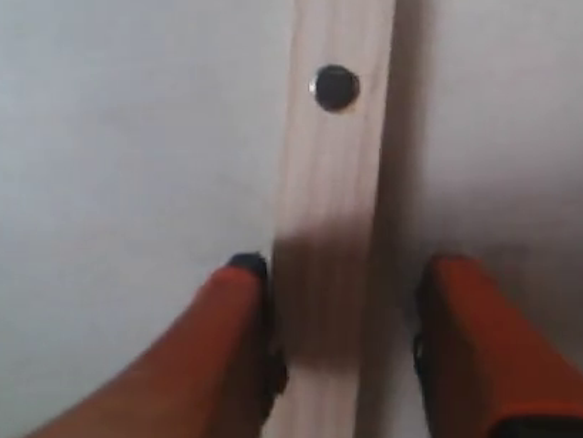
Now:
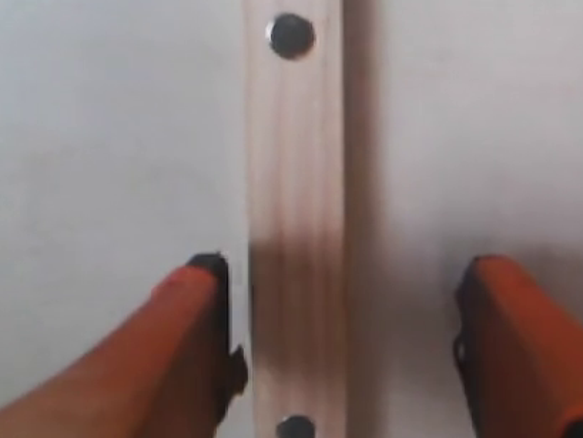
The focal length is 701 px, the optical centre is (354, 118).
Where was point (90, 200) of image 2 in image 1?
[28, 283]
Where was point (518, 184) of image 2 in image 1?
[430, 187]
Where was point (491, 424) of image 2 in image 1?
on the gripper
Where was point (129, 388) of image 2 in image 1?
on the gripper
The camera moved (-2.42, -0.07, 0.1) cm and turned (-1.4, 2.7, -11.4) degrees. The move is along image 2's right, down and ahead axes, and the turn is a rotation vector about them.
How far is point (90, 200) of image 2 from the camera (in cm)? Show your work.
Same point in image 1: (28, 283)
Lens distortion: small
Without the rotation = (28, 283) rotated by (1.4, -2.7, 11.4) degrees = (-37, 197)
Shift in x = -37 - 90 = -127 px
Pixels from centre = -37 - 354 = -391 px
Depth = (focal length * move right - pixels from centre * move ahead) / shift = (701 * (-2.42) - (-391) * 0.1) / (-127) = (-1696.42 - (-39.1)) / (-127) = -1657.32 / (-127) = 13.0 cm
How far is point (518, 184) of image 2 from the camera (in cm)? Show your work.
Same point in image 1: (430, 187)
Lens distortion: small
Without the rotation = (430, 187) rotated by (1.4, -2.7, 11.4) degrees = (383, 180)
Shift in x = 383 - 518 = -135 px
Pixels from centre = 383 - 354 = 29 px
Depth = (focal length * move right - pixels from centre * move ahead) / shift = (701 * (-2.42) - 29 * 0.1) / (-135) = (-1696.42 - 2.9) / (-135) = -1699.32 / (-135) = 12.6 cm
